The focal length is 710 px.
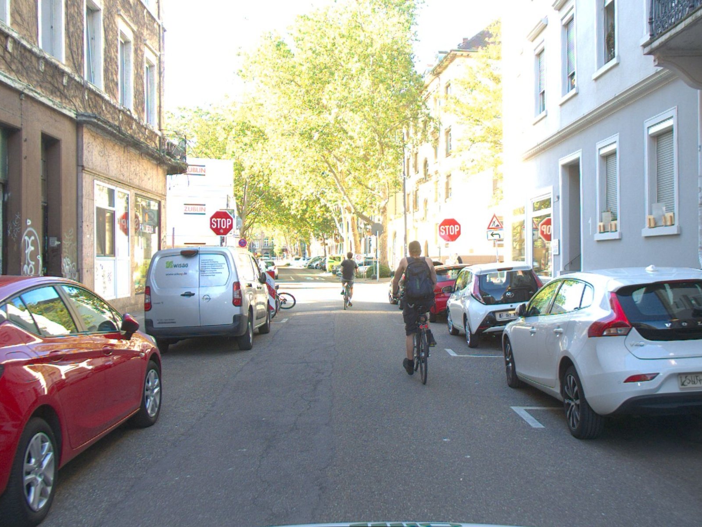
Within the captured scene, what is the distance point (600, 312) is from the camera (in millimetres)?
6191

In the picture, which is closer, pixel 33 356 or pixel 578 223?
pixel 33 356

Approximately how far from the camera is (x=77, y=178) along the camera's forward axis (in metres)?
16.2

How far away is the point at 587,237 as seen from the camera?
55.8 ft

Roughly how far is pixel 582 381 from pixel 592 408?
0.33 metres

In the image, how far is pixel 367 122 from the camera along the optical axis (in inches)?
1779

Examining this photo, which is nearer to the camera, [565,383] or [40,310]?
[40,310]

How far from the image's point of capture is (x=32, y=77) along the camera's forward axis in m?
13.8

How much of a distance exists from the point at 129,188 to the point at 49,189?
4.39 meters

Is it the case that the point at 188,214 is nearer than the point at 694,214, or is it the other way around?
the point at 694,214

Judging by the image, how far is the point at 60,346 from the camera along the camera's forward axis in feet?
15.8

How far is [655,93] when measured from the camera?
43.1ft

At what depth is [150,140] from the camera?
871 inches

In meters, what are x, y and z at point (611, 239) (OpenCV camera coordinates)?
(5.70, -0.50, 15.34)

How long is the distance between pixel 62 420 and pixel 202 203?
50603 mm

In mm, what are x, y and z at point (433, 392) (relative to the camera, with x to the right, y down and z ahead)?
(989, 1473, 8469)

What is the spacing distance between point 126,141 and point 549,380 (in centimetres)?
1452

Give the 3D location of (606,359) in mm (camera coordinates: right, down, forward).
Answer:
(2128, 764, 5855)

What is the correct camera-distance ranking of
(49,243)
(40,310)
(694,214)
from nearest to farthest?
(40,310), (694,214), (49,243)

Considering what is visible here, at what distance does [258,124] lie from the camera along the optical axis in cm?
5366

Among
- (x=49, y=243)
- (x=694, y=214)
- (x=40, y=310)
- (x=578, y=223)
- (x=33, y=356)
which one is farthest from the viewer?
(x=578, y=223)

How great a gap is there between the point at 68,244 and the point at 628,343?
43.0ft

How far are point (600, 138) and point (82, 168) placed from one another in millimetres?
11869
